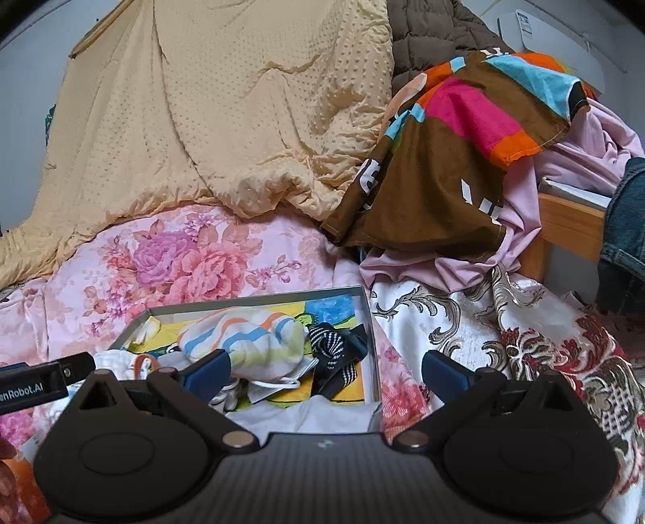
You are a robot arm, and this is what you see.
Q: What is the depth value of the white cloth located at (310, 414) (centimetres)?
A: 19.5 centimetres
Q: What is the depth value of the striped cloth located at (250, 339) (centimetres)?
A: 23.0 centimetres
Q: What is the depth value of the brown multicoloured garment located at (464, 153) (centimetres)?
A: 32.0 centimetres
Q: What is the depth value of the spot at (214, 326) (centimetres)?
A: 25.7 centimetres
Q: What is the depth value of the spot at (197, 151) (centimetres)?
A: 60.3 centimetres
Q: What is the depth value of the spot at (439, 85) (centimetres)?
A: 35.0 centimetres
